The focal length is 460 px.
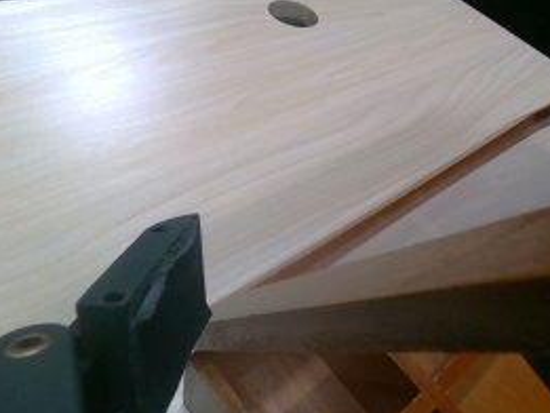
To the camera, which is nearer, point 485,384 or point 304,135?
point 485,384

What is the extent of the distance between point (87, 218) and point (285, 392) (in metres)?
0.14

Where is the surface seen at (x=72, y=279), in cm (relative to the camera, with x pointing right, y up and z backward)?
(-9.9, -3.6, -23.0)

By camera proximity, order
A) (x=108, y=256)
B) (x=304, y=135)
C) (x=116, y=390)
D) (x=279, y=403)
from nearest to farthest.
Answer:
1. (x=116, y=390)
2. (x=279, y=403)
3. (x=108, y=256)
4. (x=304, y=135)

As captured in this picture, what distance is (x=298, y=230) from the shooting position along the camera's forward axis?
0.902 feet

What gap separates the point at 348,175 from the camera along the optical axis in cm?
31.4

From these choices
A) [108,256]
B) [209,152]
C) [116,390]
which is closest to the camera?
[116,390]

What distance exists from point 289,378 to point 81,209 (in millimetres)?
144

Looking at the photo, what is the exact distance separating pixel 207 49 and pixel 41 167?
0.17 meters

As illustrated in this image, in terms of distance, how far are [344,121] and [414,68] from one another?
0.12 meters

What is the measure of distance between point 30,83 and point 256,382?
24.6cm

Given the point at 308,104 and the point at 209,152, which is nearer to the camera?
the point at 209,152

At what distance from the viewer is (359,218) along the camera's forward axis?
28.8 cm

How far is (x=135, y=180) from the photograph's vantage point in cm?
27.7

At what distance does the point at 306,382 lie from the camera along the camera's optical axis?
0.697 ft

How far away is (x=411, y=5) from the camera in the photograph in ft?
1.69

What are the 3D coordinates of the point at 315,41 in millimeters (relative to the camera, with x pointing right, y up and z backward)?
(37, 151, -420)

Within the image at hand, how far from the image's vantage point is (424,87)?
1.338ft

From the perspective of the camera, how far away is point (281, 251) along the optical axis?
26.3 centimetres

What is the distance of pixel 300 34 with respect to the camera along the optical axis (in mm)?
421

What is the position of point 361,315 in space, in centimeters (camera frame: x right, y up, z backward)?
(1.4, -1.7, -7.1)

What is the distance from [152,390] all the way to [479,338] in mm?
49

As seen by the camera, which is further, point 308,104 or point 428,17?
point 428,17
